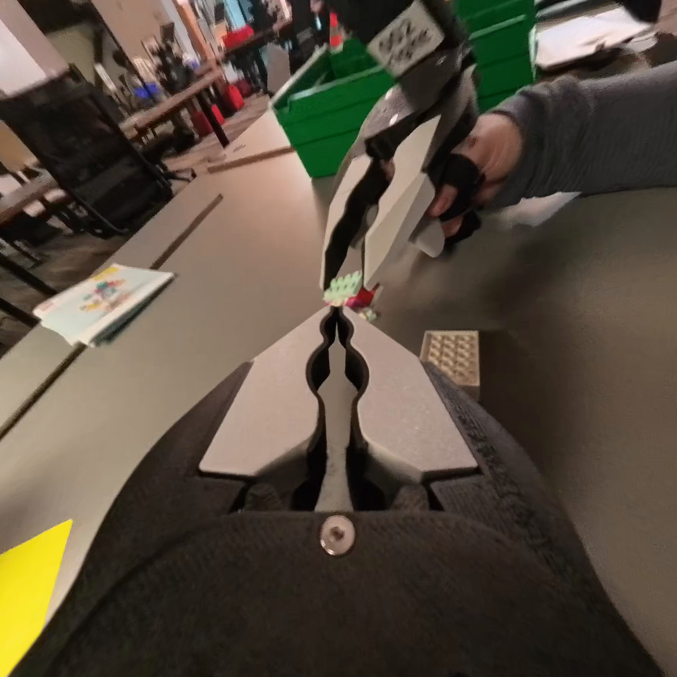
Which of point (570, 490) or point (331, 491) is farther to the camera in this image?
point (331, 491)

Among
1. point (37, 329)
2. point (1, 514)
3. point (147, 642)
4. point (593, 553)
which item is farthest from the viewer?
point (37, 329)

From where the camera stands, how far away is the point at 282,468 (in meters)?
0.065

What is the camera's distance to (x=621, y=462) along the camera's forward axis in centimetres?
13.0

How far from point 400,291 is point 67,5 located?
7910mm

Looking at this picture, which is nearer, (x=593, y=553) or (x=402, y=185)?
(x=593, y=553)

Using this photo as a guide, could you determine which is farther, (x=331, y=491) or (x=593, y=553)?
(x=331, y=491)

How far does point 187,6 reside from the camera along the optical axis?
194.80 inches

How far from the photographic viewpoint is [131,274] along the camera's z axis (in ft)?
1.397

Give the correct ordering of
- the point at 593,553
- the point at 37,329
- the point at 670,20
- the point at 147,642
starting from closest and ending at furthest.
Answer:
the point at 147,642
the point at 593,553
the point at 37,329
the point at 670,20

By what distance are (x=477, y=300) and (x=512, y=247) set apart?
0.063 meters

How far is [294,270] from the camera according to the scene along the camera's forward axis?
1.013ft

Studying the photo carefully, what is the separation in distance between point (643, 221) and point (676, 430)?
158mm

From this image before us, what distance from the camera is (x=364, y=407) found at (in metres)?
0.080

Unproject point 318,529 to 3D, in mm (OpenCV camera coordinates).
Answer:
(-4, 33, 51)

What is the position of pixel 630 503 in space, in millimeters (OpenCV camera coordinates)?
(123, 69, 121)

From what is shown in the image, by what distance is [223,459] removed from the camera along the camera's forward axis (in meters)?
0.067

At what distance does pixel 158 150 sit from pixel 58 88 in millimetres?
1546

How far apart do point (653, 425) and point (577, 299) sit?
83mm

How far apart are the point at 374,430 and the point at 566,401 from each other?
0.137 metres

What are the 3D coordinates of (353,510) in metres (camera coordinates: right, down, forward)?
(0.008, 0.091, 0.154)

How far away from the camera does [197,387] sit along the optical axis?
0.816 feet

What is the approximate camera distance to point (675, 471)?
4.82 inches
